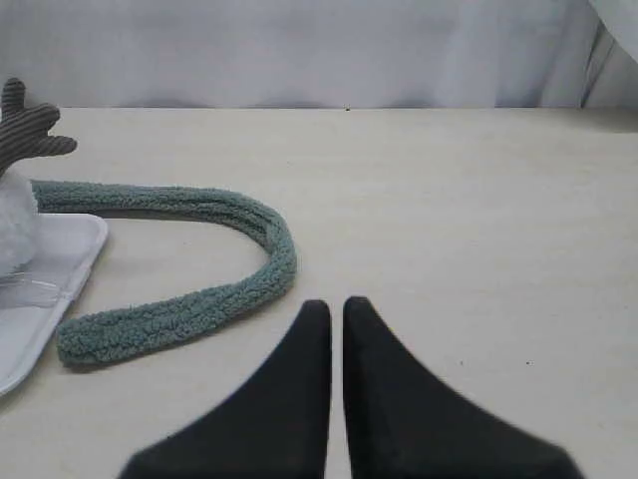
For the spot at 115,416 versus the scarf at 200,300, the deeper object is the scarf at 200,300.
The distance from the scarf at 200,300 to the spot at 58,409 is 108 mm.
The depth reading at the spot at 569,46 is 687 mm.
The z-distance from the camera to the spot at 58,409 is 292 mm.
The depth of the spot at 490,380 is 326 mm.
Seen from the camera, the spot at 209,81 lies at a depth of 673 mm.
